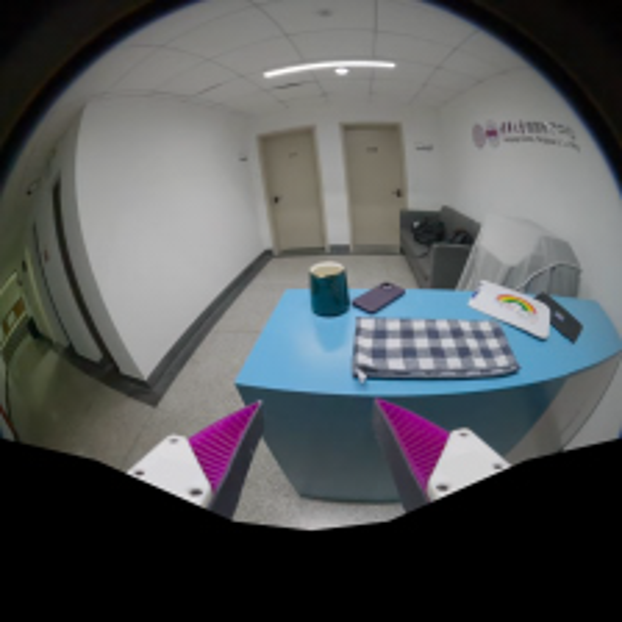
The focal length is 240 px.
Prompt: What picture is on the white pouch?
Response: A rainbow.

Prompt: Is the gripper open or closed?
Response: The gripper is open.

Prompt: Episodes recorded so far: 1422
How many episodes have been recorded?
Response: 1422 episodes

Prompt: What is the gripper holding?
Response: The gripper isn't holding anything.

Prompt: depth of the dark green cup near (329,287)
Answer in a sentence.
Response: Seen from the camera, the dark green cup near (329,287) lies at a depth of 23.5in.

